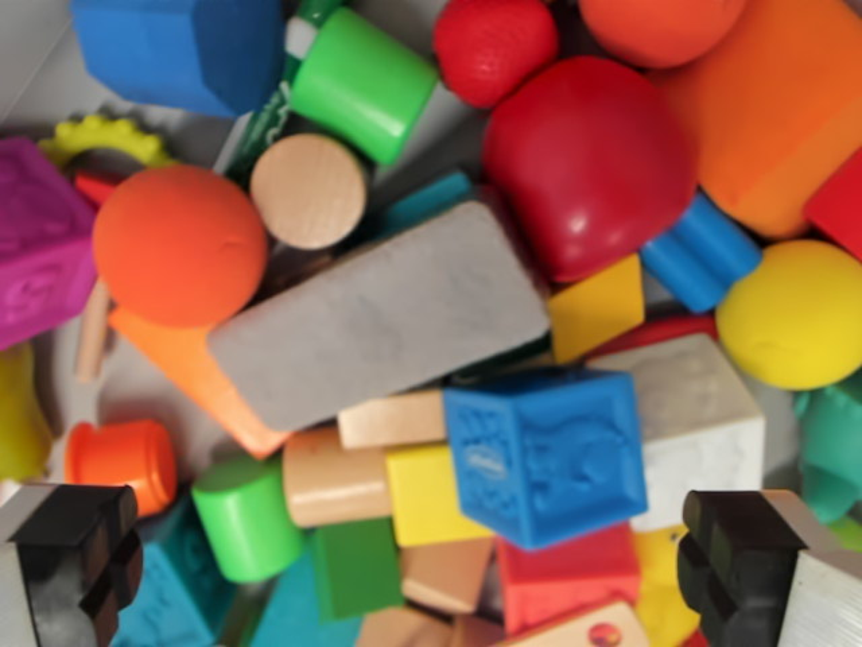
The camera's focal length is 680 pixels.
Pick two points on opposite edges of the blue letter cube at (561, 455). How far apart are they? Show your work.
Real size ≈ 7.3 cm
Opposite edges: (457, 473), (639, 443)
Size in pixels = √((639 − 457)² + (473 − 443)²) = 184 px
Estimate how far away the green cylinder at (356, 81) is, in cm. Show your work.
Real size ≈ 4.5 cm
Opposite edges: (309, 52), (417, 119)
Size in pixels = √((417 − 309)² + (119 − 52)²) = 127 px
Depth = focal length × real size / size in pixels = 680 × 4.5 / 127 = 24.1 cm
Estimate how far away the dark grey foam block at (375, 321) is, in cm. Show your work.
Real size ≈ 5.2 cm
Opposite edges: (346, 259), (406, 388)
Size in pixels = √((406 − 346)² + (388 − 259)²) = 142 px
Depth = focal length × real size / size in pixels = 680 × 5.2 / 142 = 24.9 cm
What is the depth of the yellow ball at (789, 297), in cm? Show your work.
Real size ≈ 6.0 cm
Opposite edges: (789, 241), (789, 388)
Size in pixels = 388 − 241 = 147 px
Depth = focal length × real size / size in pixels = 680 × 6.0 / 147 = 27.8 cm
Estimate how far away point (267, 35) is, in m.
0.257
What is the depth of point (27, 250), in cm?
24.1
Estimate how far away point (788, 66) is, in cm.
24.5
